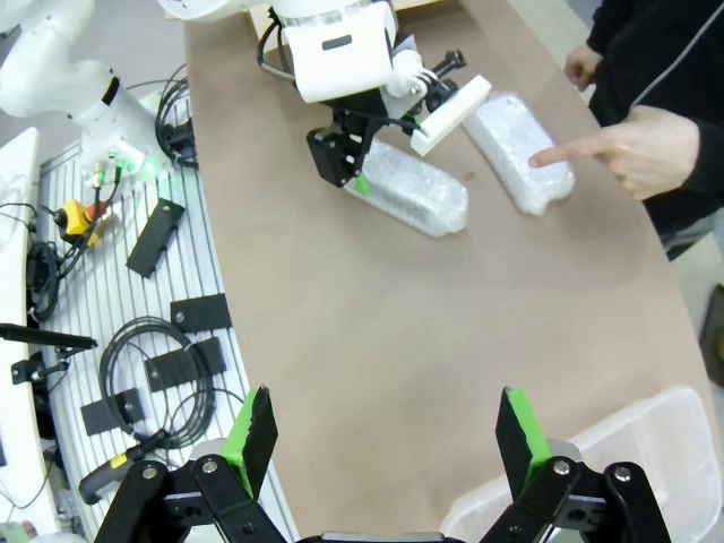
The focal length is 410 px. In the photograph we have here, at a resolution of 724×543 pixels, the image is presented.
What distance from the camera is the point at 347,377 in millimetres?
479

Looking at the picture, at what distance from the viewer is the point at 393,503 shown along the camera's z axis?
437 mm

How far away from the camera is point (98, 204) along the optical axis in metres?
0.69

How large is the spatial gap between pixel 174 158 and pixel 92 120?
0.622 feet

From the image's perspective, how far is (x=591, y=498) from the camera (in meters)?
0.08

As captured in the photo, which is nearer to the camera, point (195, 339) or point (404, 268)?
point (404, 268)

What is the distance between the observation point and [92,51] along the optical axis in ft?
6.23

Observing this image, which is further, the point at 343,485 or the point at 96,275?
the point at 96,275

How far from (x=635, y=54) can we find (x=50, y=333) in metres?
0.99

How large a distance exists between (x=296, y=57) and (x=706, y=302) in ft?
6.13

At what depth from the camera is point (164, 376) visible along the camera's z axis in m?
0.64

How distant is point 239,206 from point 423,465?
1.361ft

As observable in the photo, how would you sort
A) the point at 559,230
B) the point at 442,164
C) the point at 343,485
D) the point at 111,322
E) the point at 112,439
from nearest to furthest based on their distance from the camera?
the point at 343,485 < the point at 559,230 < the point at 442,164 < the point at 112,439 < the point at 111,322

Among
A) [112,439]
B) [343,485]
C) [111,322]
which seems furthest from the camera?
[111,322]

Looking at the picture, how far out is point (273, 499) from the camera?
0.59 meters

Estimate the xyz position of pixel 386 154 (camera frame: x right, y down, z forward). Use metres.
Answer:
(0.028, -0.145, 0.457)

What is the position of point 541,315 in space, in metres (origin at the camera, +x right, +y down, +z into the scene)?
(0.221, 0.043, 0.472)

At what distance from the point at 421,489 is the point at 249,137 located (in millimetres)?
536

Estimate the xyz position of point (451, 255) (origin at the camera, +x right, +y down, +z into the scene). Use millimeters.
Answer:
(112, -31, 501)

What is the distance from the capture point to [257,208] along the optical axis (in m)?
0.54

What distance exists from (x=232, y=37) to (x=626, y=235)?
0.73m

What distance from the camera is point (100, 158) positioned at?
67.3cm

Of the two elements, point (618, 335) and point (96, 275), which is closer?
point (618, 335)
